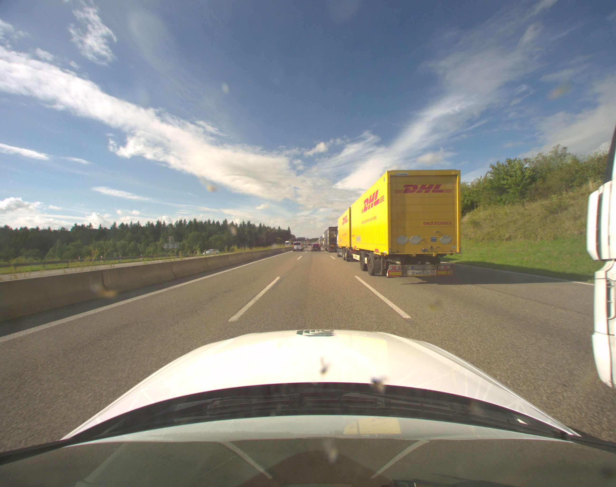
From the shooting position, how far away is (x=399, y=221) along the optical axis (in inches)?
317

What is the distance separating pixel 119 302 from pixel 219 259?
999 cm

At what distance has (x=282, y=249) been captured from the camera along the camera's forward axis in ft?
154

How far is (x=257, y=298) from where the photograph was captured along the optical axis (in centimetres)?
633

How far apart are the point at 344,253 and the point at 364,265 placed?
8547 millimetres

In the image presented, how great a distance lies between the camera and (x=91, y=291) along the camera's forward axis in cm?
680

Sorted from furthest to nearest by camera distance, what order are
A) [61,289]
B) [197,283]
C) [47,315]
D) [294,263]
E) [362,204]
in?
1. [294,263]
2. [362,204]
3. [197,283]
4. [61,289]
5. [47,315]

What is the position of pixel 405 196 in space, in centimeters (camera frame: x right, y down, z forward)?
(324, -157, 804)

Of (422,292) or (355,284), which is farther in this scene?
(355,284)

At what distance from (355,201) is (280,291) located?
8544mm

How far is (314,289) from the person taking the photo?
24.5ft

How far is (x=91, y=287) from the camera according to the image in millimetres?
6895

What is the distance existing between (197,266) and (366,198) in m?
9.97

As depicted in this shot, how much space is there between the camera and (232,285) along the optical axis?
28.0 ft

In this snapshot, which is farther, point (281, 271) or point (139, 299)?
point (281, 271)

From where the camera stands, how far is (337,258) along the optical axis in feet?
76.3

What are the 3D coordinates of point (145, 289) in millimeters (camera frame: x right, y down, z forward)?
(-5804, 1606, 8012)

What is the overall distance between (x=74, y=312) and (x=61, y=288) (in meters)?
1.50

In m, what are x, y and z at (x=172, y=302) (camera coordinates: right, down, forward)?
(-3.75, 1.60, 6.17)

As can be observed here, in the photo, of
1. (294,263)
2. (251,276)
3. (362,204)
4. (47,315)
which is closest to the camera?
(47,315)

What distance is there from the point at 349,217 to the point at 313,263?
14.5 ft

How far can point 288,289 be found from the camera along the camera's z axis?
25.4ft

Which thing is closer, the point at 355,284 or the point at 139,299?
the point at 139,299
